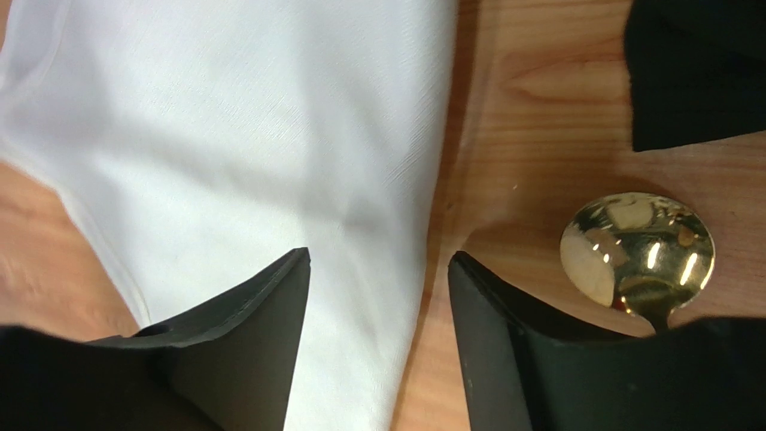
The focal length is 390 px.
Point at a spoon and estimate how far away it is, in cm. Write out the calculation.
Position in the image: (637, 250)
Edge pixels: (610, 307), (665, 197)
Apparent span = √((665 - 610)² + (307 - 197)²) = 123 px
Real span ≈ 3.9 cm
Depth = focal length × real span / apparent span = 390 × 3.9 / 123 = 12.4 cm
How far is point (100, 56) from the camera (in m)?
0.22
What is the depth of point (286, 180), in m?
0.18
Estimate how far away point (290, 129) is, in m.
0.17
